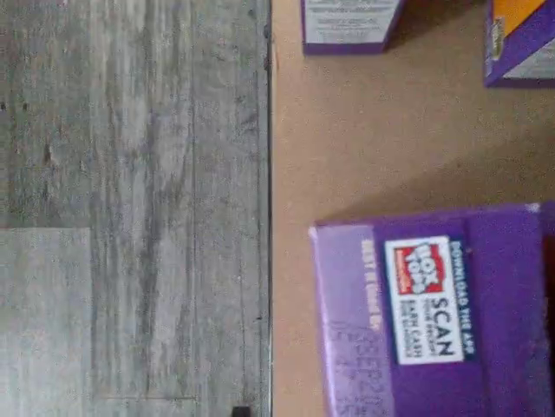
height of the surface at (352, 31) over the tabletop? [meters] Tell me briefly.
Relative to the tabletop, the height of the surface at (352, 31) is 0.039 m.
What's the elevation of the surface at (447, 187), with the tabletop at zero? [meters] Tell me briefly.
Measured up from the tabletop, the surface at (447, 187) is at 0.000 m.
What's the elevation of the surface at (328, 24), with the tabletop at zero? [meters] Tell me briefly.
Relative to the tabletop, the height of the surface at (328, 24) is 0.048 m.
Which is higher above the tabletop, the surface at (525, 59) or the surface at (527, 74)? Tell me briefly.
The one that's higher is the surface at (525, 59).
